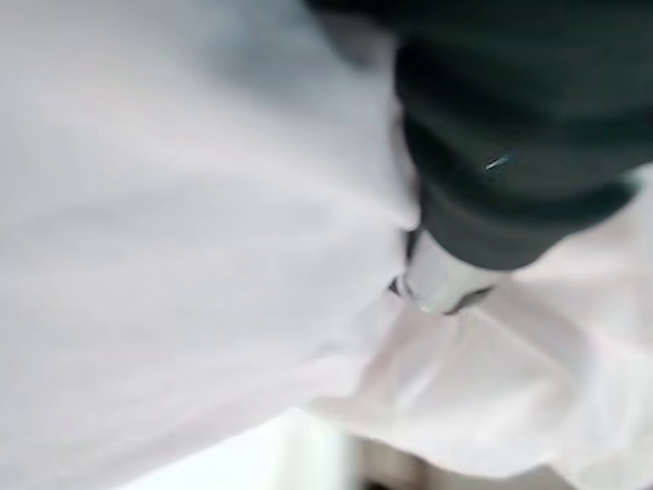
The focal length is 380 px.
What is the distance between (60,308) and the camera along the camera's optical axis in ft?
0.249

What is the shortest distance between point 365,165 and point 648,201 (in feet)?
0.235

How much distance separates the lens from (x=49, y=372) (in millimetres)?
81

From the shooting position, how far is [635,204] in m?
0.088

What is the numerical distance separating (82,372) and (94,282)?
2.5 centimetres

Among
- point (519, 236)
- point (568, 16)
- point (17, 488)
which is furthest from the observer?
point (17, 488)

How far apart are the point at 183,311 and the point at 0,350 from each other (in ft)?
0.115

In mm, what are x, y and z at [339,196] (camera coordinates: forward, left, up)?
(69, -2, 9)

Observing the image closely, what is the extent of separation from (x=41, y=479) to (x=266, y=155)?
10.2 cm

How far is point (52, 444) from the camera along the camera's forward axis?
3.47 inches

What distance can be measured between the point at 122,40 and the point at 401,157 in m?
0.045

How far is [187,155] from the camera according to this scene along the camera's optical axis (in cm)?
6.4

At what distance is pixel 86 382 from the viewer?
0.084 metres

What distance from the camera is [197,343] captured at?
0.086 meters

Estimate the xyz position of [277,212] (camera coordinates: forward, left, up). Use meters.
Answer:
(0.071, 0.009, 0.006)

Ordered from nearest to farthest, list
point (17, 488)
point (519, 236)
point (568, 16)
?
point (568, 16)
point (519, 236)
point (17, 488)

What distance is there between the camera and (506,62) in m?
0.046

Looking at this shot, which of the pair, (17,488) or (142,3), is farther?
(17,488)

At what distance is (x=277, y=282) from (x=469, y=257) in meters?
0.039

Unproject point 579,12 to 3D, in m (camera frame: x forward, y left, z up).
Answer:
(0.039, -0.025, 0.023)

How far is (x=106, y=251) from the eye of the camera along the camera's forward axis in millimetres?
72

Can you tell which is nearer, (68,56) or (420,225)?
(68,56)
